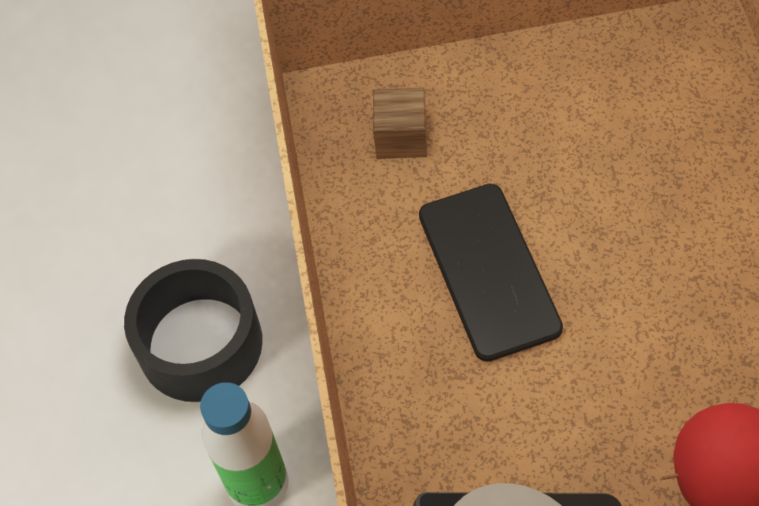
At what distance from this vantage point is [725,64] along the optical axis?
3.594 ft

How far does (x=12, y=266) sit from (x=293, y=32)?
29.1 cm

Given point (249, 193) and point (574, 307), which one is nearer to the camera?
point (574, 307)

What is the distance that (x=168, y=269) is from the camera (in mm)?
984

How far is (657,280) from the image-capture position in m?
1.003

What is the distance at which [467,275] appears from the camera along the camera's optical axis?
1006 mm

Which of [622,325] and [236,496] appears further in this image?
[622,325]

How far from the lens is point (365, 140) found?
3.552 ft

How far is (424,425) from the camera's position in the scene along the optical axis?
95.8 centimetres

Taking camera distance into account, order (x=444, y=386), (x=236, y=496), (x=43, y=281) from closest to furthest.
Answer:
1. (x=236, y=496)
2. (x=444, y=386)
3. (x=43, y=281)

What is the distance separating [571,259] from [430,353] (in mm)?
132

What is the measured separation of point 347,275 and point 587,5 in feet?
1.026

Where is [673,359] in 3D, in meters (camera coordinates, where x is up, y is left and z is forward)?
(-0.077, -0.213, 0.970)

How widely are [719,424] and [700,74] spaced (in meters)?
0.346

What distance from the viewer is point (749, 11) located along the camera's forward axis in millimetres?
1107

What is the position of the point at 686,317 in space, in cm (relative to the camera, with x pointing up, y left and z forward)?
(-4.8, -22.7, 98.6)

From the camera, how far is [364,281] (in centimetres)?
101.9
